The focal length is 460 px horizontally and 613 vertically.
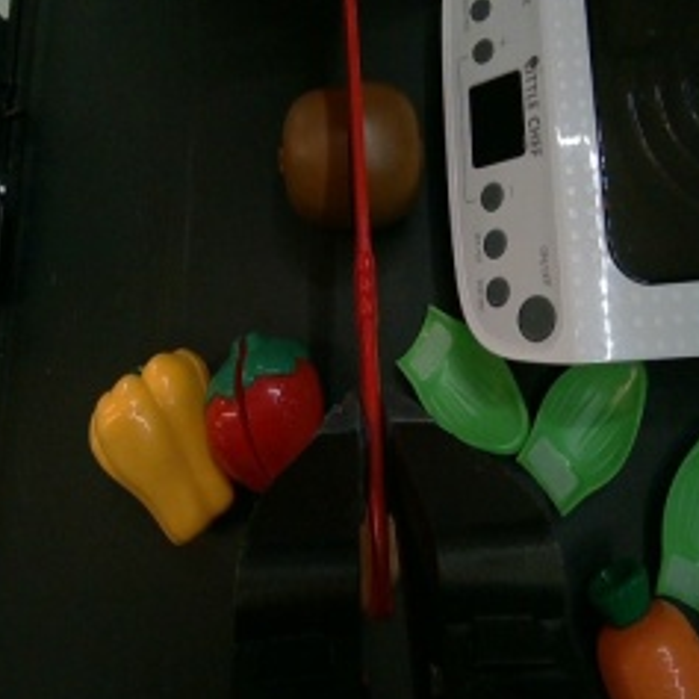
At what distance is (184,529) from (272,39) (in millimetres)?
180

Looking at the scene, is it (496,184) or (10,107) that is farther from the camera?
(10,107)

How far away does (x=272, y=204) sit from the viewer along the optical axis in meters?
0.22

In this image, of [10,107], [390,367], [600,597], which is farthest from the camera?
[10,107]

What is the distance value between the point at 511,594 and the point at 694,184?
0.14 m

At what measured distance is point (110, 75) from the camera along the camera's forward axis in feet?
0.82

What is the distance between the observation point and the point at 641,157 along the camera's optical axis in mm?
160

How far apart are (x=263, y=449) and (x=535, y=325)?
0.10 metres

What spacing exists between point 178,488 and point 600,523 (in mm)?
161

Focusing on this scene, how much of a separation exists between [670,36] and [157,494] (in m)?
0.22

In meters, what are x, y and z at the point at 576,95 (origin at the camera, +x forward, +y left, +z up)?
(0.165, -0.081, 0.068)

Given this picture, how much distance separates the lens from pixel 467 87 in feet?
0.60

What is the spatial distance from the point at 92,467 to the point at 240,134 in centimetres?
13.8

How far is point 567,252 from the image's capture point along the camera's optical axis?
162 mm

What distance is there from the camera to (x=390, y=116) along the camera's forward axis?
17.5 cm

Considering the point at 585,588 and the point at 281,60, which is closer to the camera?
the point at 585,588

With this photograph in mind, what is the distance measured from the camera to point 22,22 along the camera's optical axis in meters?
0.26

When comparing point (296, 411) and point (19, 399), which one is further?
point (19, 399)

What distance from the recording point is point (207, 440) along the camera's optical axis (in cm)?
17.8

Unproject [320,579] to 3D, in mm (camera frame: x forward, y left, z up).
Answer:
(72, 5, -27)

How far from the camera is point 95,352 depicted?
22.2cm

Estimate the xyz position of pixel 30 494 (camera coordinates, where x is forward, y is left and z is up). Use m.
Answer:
(0.218, 0.152, -0.052)

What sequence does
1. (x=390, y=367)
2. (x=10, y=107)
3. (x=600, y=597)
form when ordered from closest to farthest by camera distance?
(x=600, y=597) → (x=390, y=367) → (x=10, y=107)
